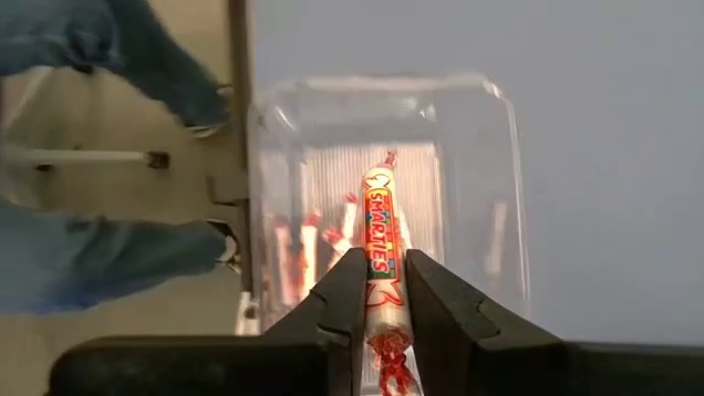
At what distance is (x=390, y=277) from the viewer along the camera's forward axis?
9.6cm

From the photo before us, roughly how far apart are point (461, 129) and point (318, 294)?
0.887ft

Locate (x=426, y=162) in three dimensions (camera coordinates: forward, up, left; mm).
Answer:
(308, 31, -64)

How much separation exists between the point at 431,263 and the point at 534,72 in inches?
11.57

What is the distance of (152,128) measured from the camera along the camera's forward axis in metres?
0.868

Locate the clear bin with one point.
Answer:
[464,176]

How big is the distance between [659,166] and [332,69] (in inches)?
11.95

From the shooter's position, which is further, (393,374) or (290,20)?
(290,20)

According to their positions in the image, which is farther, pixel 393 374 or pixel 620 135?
pixel 620 135

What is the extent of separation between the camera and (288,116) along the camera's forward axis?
307mm

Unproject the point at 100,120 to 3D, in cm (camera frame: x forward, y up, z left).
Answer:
(86.6, 18.8, 60.7)

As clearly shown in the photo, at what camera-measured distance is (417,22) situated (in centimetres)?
31.6

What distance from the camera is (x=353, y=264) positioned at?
0.091 meters

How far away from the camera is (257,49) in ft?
1.017

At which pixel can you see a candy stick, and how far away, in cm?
[380,238], 10.6 cm

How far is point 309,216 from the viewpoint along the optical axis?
30.1 cm

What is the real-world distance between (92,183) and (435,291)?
1004mm

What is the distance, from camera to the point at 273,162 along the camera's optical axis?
0.303 meters

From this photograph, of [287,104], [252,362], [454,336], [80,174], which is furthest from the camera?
[80,174]
